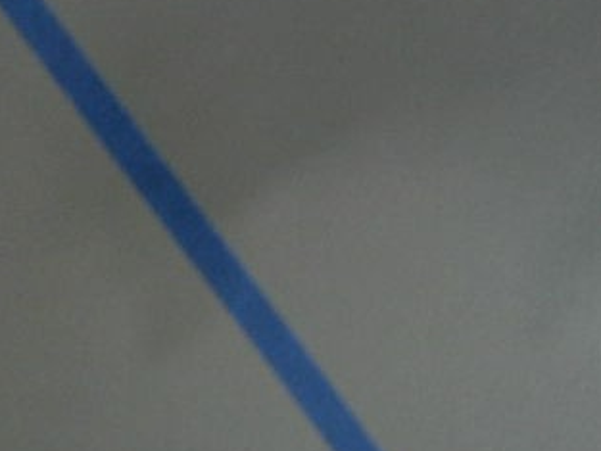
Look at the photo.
The spot at pixel <233, 240> sits 8.8 inches from the camera.
In the real scene, the spot at pixel <358, 16> and the spot at pixel <327, 47> are separated by 0.4 inches, point to point.
The distance between the lens and the spot at pixel <264, 41> is 8.8 inches.
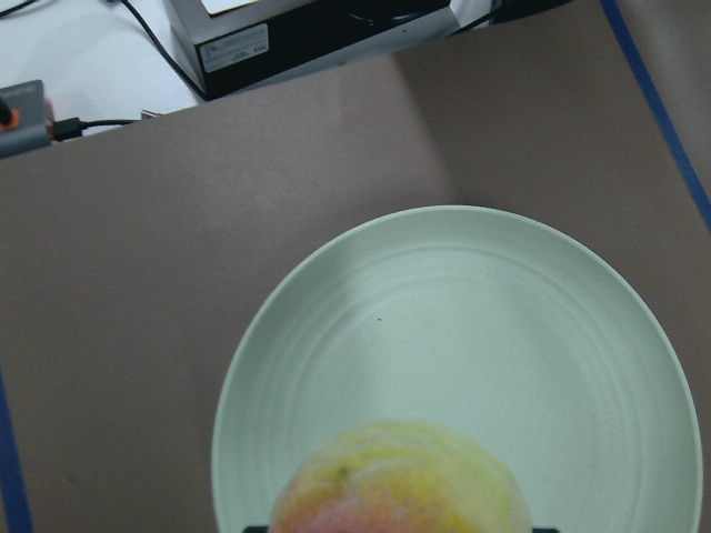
The spot at pixel <584, 400> sits 10.5 inches from the camera.
In the real scene, the spot at pixel <280, 228> and the spot at pixel <550, 139> are separated by 6.8 inches, point to point.
The distance between the lens and the spot at pixel <132, 334> is 10.2 inches.
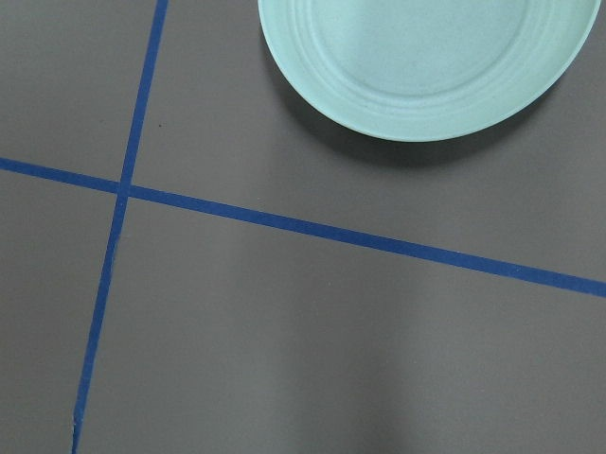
The spot at pixel <395, 130> sits 12.0 inches from the camera.
In the real scene, the spot at pixel <180, 49> and the spot at pixel <30, 271> are separated by 9.2 inches, point to point.
The distance between the lens and the spot at pixel <79, 146> is 14.7 inches.
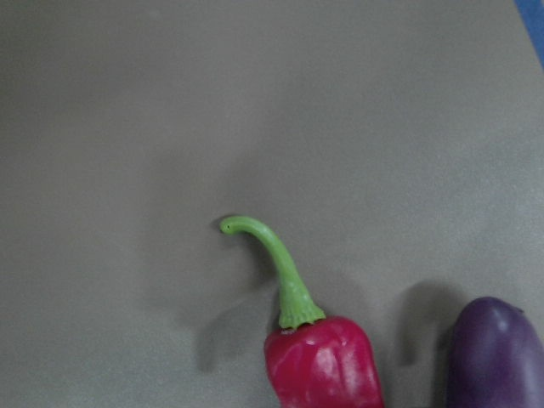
The spot at pixel <436, 285> sits 6.6 inches from the camera.
In the real scene, the spot at pixel <524, 357> and the spot at pixel <364, 69> are separated by 4.8 inches, point to point.
The distance between the lens and the spot at pixel <364, 69> is 6.3 inches.
